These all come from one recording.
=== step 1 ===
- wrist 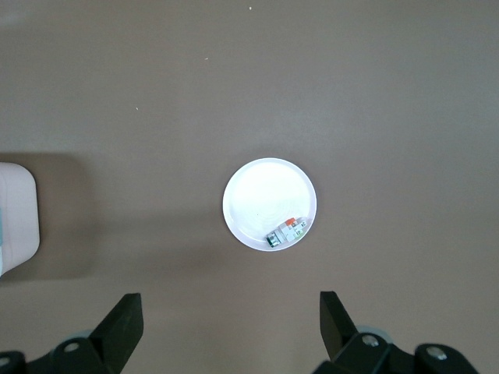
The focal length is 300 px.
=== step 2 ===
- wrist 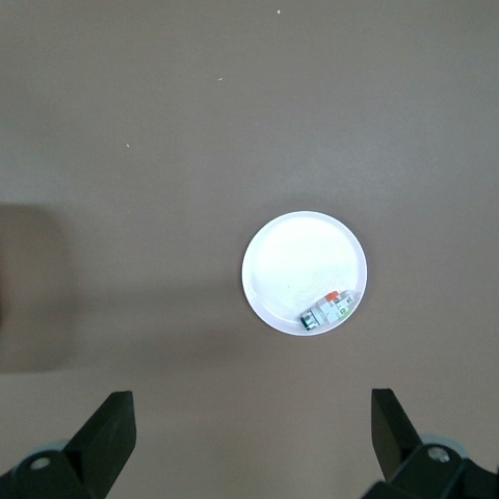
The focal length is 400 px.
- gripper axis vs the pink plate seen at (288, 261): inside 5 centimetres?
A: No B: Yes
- B
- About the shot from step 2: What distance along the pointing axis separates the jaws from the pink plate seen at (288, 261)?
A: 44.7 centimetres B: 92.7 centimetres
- A
